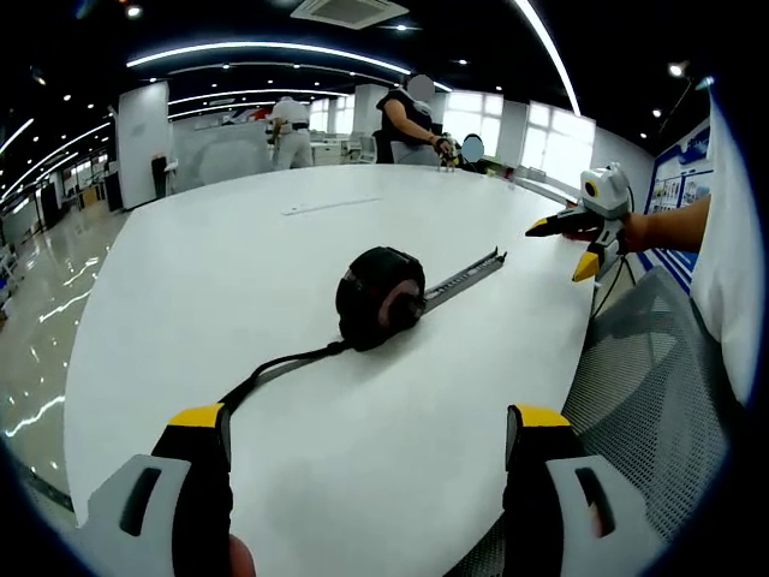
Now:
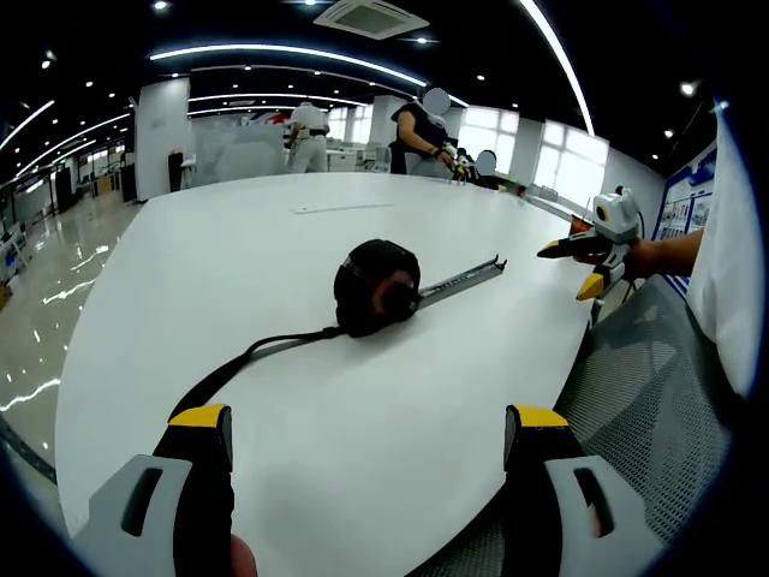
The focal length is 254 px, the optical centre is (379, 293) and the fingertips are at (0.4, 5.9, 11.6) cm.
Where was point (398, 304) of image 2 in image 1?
[404, 315]
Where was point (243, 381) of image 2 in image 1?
[251, 406]
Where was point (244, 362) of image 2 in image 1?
[250, 388]
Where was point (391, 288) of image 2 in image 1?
[397, 299]
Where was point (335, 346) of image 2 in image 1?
[342, 363]
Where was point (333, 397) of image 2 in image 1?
[345, 418]
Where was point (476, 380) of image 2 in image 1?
[485, 385]
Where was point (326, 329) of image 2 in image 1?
[330, 345]
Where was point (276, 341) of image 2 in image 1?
[281, 363]
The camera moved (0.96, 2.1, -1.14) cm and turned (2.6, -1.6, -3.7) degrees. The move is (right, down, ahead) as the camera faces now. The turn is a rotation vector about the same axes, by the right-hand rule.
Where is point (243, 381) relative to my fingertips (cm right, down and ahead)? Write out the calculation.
Same point in image 1: (251, 406)
Lens distortion: too large to triangulate
Depth by eye ~ 18.1 cm
Right of the camera ~ -11.3 cm
Down from the camera ~ 7.3 cm
Offset = (right, down, depth) - fingertips = (-11.3, 7.3, 18.1) - (0.4, 5.9, 11.6) = (-11.7, 1.4, 6.5) cm
Would the fingertips close on that exact spot? no
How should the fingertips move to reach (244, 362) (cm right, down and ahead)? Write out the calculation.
Same point in image 1: (250, 388)
Lens distortion: too large to triangulate
Depth by eye ~ 19.7 cm
Right of the camera ~ -11.9 cm
Down from the camera ~ 6.1 cm
Offset = (right, down, depth) - fingertips = (-11.9, 6.1, 19.7) - (0.4, 5.9, 11.6) = (-12.3, 0.2, 8.1) cm
Would the fingertips close on that exact spot? no
